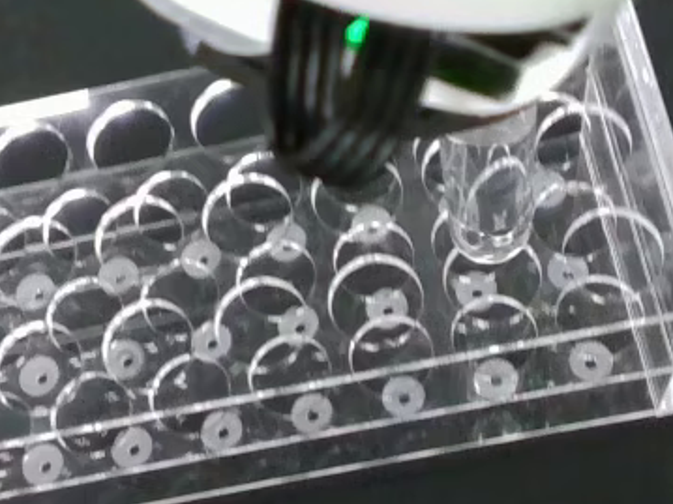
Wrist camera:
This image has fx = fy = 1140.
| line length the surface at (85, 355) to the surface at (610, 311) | 5.4 inches |
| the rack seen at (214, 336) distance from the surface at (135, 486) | 1.7 inches |
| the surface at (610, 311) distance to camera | 11.2 inches |
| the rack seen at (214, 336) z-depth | 11.8 inches |
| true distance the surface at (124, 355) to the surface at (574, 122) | 5.3 inches |
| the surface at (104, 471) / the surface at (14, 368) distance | 1.5 inches |
